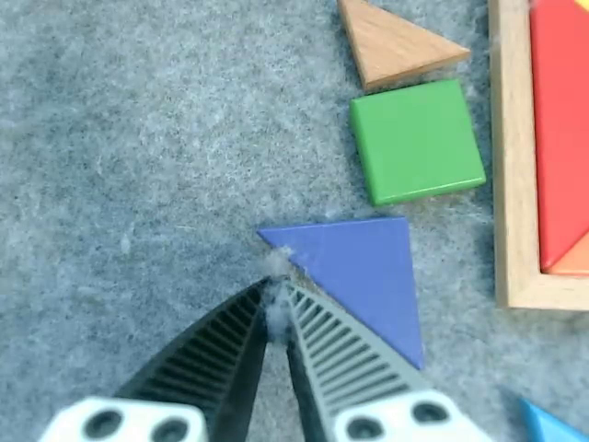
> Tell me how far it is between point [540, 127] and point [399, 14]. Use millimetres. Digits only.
60
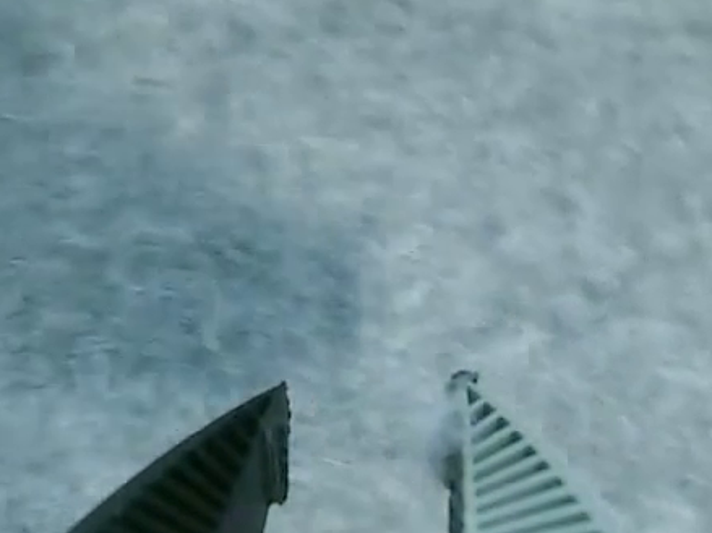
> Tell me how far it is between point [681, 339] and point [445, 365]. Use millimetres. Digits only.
49
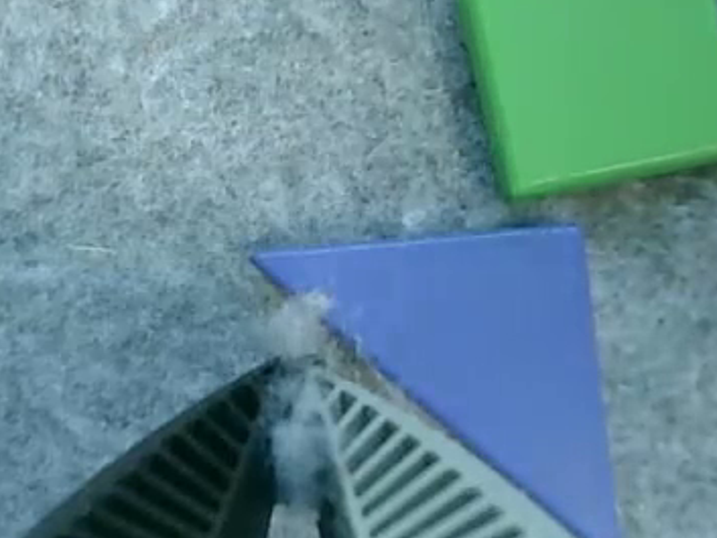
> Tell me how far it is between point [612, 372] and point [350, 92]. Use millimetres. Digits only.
57
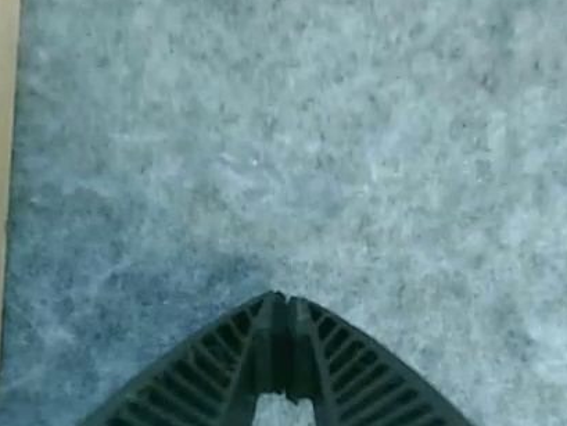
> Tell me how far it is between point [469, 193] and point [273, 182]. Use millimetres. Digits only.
46
